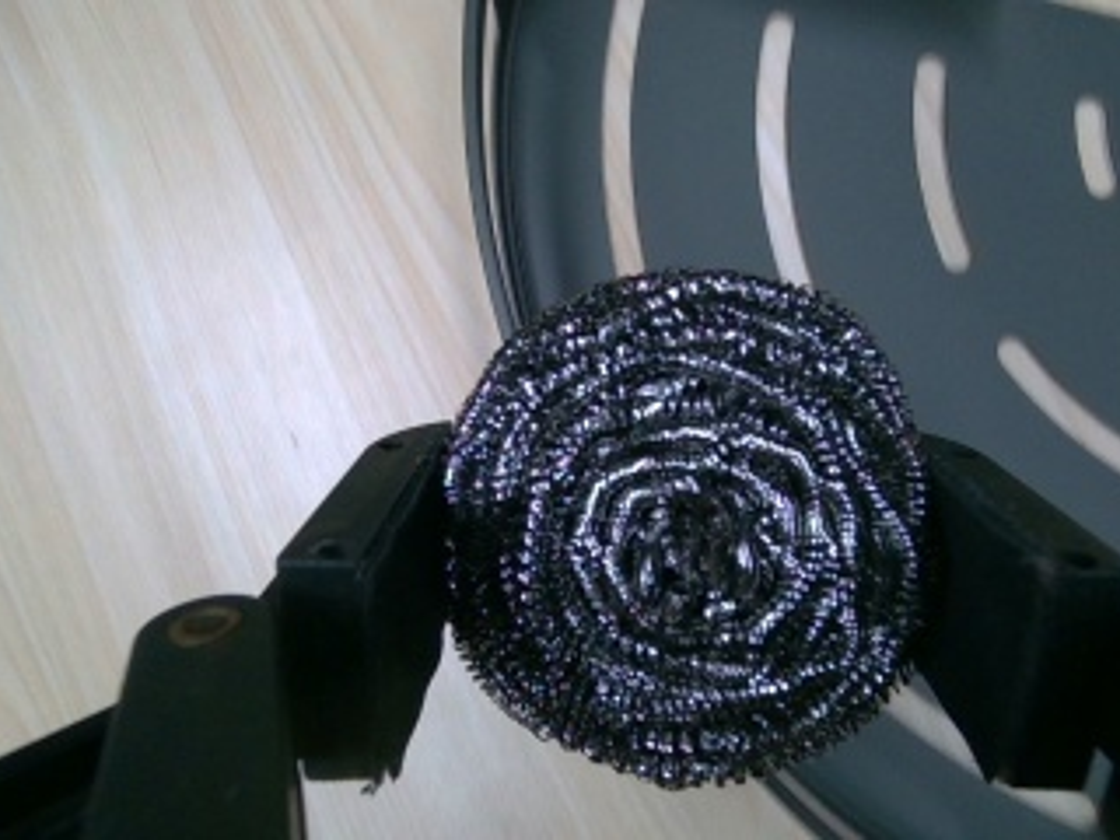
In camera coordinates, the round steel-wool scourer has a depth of 67 mm.
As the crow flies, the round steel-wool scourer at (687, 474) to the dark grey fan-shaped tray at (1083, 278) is 169 mm.
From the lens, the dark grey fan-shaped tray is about 186 mm away.
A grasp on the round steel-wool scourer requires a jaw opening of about 46 mm.
